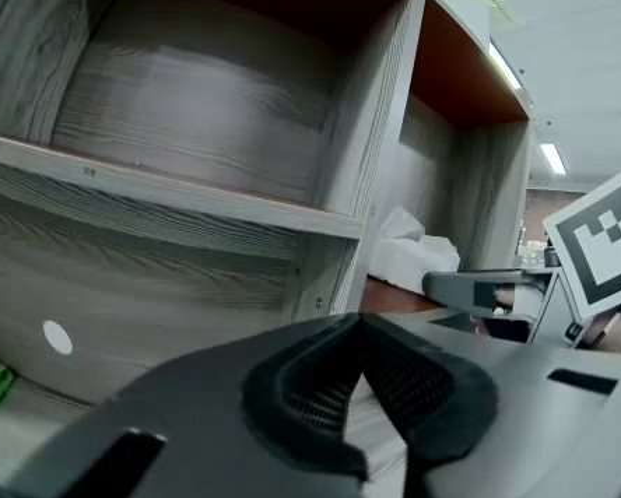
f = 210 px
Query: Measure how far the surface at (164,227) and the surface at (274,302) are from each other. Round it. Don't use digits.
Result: fourteen centimetres
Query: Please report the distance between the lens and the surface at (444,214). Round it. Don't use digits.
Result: thirty-one centimetres
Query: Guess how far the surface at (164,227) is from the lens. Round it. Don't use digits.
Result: nineteen centimetres
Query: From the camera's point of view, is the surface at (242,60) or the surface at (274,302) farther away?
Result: the surface at (274,302)
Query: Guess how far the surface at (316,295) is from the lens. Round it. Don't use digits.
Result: seventeen centimetres
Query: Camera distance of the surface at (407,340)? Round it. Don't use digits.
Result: seven centimetres
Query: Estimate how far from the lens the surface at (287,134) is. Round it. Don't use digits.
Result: twenty-one centimetres
